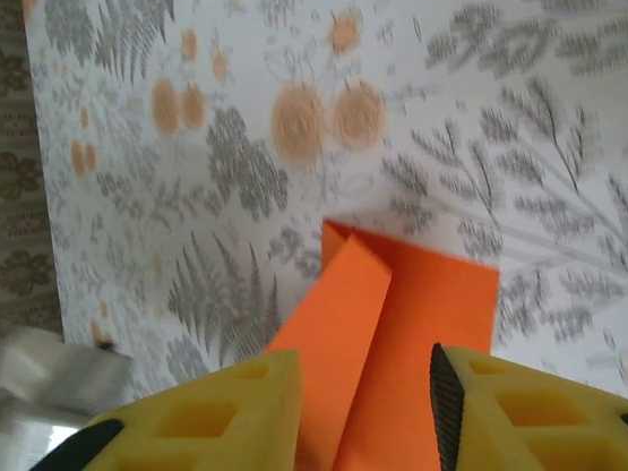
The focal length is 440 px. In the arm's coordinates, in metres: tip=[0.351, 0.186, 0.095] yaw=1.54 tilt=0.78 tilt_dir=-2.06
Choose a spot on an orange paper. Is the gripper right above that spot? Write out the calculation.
Orange paper: pixel (371, 422)
Going straight down, the gripper lands at: (526, 275)
Offset right in the picture ≈ -0.072 m
Offset up in the picture ≈ -0.086 m
Picture right, in the arm's axes = (cos(yaw), sin(yaw)) = (cos(1.54), sin(1.54)) = (0.031, 1.000)
Picture up, in the arm's axes = (-sin(yaw), cos(yaw)) = (-1.000, 0.031)
Move = offset right * picture right + offset up * picture up = -0.072 * (0.031, 1.000) + (-0.086) * (-1.000, 0.031) = (0.084, -0.075) m
Goal = tip + move = (0.351, 0.186) + (0.084, -0.075) = (0.435, 0.111) m
Length of the move = sqrt(0.084^2 + (-0.075)^2) = 0.113 m
Lined up (within 0.02 m)? 0.113 >= 0.02, so no
